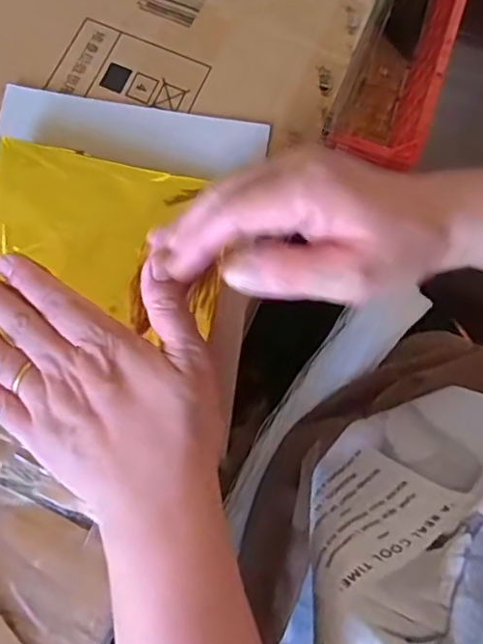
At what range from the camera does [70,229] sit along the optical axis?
0.312 m

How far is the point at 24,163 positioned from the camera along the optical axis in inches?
11.96

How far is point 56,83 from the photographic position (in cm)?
33.3

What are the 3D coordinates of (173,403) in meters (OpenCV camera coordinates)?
(-0.032, 0.035, 0.266)

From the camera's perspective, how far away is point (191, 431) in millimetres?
264

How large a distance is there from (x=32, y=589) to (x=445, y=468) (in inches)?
8.65

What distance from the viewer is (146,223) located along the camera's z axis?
31.7 centimetres

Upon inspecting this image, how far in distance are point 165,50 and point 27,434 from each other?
0.244 meters

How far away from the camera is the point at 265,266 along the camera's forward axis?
0.839 feet

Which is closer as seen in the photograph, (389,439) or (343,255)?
(343,255)

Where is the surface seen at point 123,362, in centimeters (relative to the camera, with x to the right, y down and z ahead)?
(-5.6, 1.8, 27.4)

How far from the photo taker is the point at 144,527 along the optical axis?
0.813ft

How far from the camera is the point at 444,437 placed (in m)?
0.355

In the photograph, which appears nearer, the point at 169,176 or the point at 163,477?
the point at 163,477

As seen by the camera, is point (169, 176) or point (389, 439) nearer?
point (169, 176)

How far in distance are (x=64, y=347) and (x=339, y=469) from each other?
185mm

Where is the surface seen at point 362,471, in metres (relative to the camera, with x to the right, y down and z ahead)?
(0.068, 0.084, 0.360)

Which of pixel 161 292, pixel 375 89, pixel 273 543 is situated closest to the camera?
pixel 161 292

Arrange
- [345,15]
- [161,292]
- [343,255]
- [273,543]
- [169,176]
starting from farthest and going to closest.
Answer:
[273,543] > [345,15] > [169,176] > [161,292] > [343,255]

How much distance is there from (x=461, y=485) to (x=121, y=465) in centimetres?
17.5

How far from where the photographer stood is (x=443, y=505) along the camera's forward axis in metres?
0.315

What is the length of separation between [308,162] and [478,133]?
1388mm

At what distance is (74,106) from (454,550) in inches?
11.67
